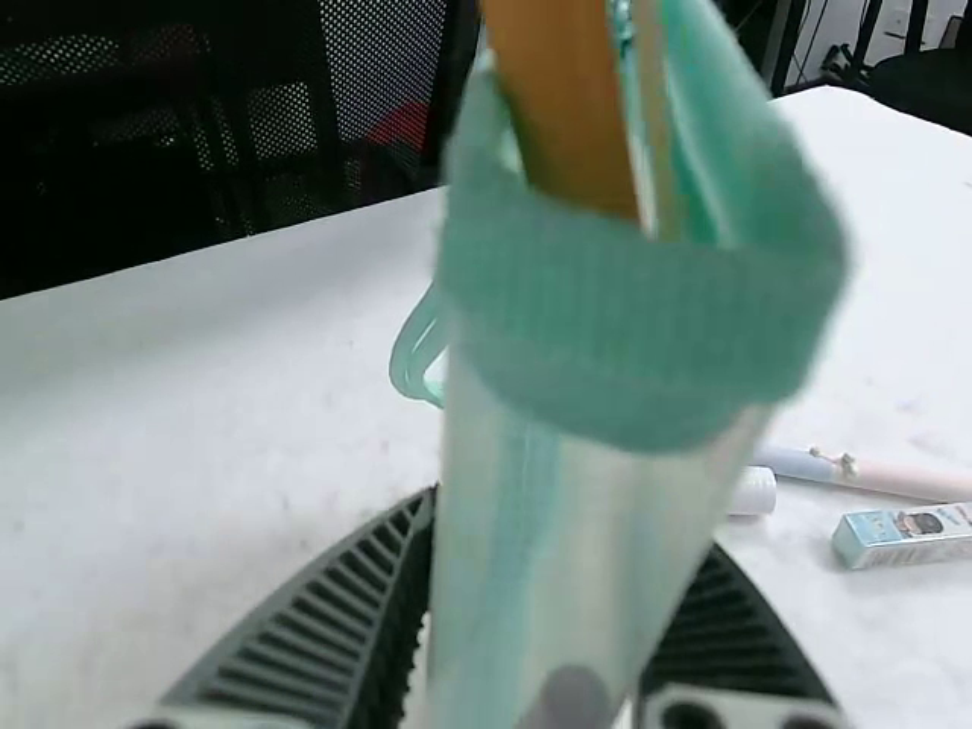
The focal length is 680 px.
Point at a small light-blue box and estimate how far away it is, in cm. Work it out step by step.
Position in the image: (904, 535)
Endpoints: (900, 510), (905, 563)
Apparent span = sqrt((905 - 900)**2 + (563 - 510)**2) = 53 px
Real span ~ 2.0 cm
Depth = focal length * real span / apparent span = 680 * 2.0 / 53 = 25.7 cm
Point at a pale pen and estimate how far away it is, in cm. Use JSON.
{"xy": [851, 473], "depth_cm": 29.6}
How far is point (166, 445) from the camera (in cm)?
31.9
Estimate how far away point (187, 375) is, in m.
0.354
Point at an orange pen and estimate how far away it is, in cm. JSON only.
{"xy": [562, 107], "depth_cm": 6.5}
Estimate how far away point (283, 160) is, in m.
0.580
